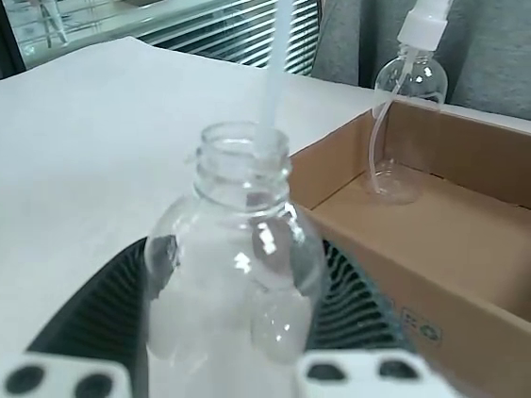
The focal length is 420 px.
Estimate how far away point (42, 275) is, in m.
0.291
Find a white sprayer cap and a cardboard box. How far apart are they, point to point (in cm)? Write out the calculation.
White sprayer cap: pixel (424, 24), depth ≈ 24.8 cm
Cardboard box: pixel (448, 254), depth ≈ 27.9 cm
Offset in the image plane ≈ 14.2 cm
Depth offset = 27.9 − 24.8 = 3.1 cm
Straight-line distance = √(offset in the image plane² + depth offset²) = √(14.2² + 3.1²) = 14.5 cm
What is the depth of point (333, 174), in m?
0.325
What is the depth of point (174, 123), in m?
0.463
